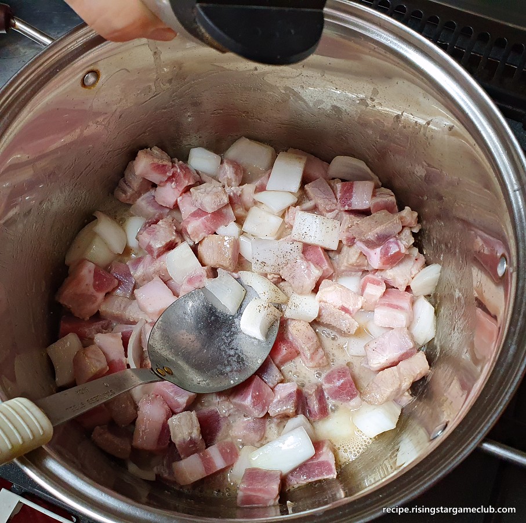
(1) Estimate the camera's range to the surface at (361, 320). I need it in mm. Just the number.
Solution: 434
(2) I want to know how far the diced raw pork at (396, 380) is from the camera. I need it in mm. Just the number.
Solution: 395
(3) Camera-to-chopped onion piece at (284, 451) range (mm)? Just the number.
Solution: 386
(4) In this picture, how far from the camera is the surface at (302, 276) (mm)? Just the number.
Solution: 427
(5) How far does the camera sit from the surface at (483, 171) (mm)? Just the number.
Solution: 368
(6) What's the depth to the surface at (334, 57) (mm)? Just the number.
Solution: 393
